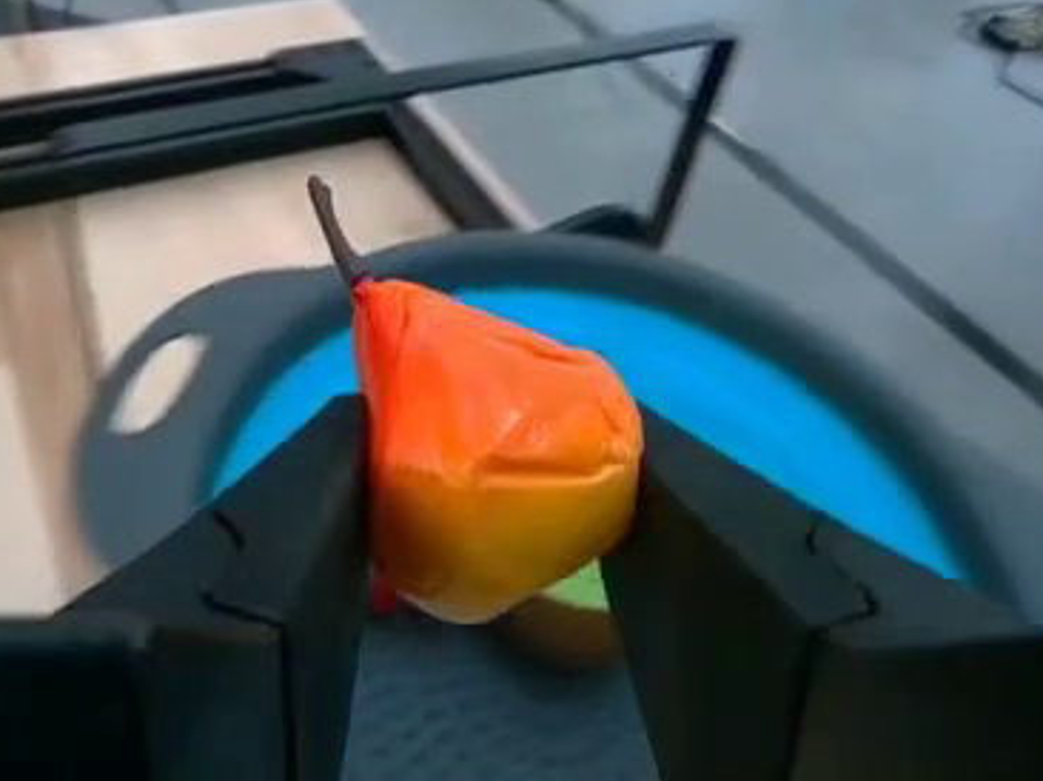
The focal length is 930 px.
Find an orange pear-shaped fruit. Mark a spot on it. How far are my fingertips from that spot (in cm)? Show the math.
Where the fingertips would meet: pixel (491, 434), depth ≈ 10.9 cm
Orange pear-shaped fruit: pixel (505, 426), depth ≈ 8.4 cm
Ahead = object depth - fingertip depth = 8.4 - 10.9 = -2.5 cm
Right of the fingertips ≈ -0.1 cm
Down from the fingertips ≈ -0.5 cm
Straight-line distance = sqrt(ahead^2 + right^2 + down^2) = sqrt((-2.5)^2 + (-0.1)^2 + (-0.5)^2) = 2.6 cm
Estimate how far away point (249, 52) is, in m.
0.598
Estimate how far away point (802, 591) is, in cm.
6.3
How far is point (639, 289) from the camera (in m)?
0.282
